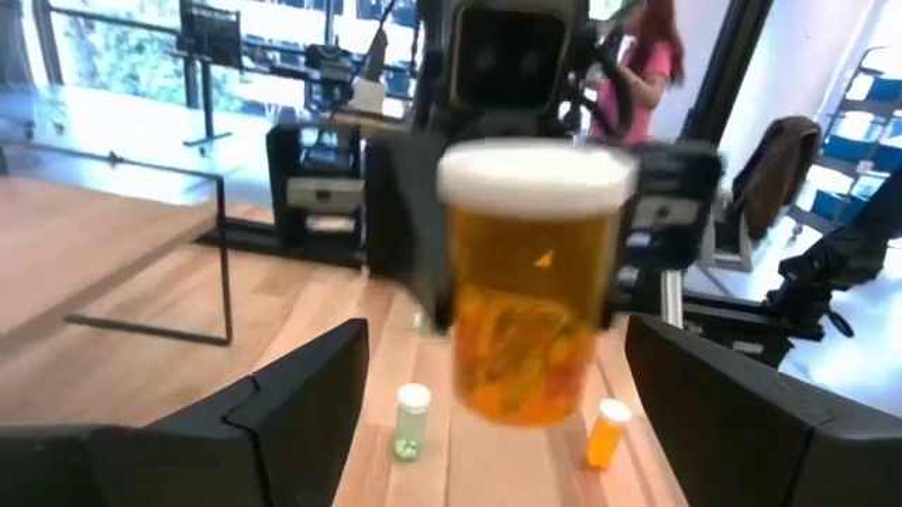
wrist-cam vertical offset from the tool axis to the orange bottle at 615,414 (centimeters) = 19.9 down
jaw alignment to the white cap at 517,178 (centimeters) = 0.3 right / 3.8 up
the orange bottle at 615,414 left-right relation to gripper = right
forward gap from the gripper tips along the tool axis to the orange bottle at 615,414 (centimeters) = 21.8
